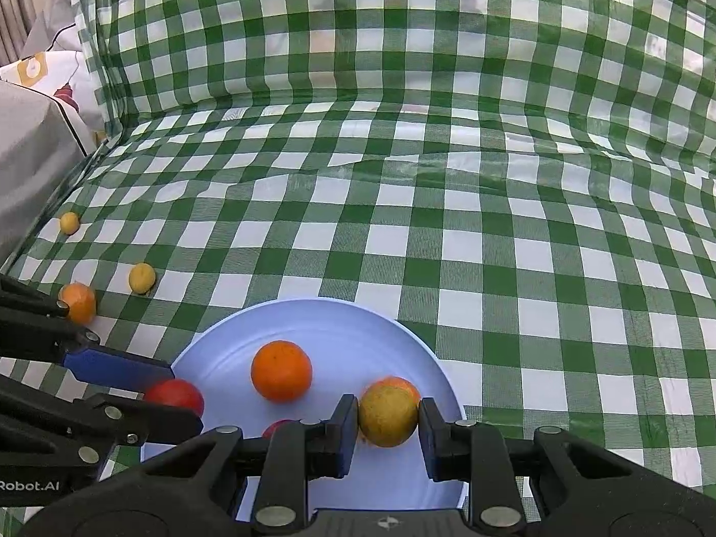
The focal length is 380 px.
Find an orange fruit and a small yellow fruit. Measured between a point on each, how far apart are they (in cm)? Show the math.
Orange fruit: at (280, 366), depth ~ 22.3 cm
Small yellow fruit: at (141, 276), depth ~ 28.3 cm
Gap across the image ~ 16.6 cm
Depth gap = 28.3 - 22.3 = 6.0 cm
Straight-line distance = sqrt(gap across the image**2 + depth gap**2) = sqrt(16.6**2 + 6.0**2) = 17.7 cm
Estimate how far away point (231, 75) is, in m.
0.418
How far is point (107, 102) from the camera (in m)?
0.389
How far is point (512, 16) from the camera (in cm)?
33.5
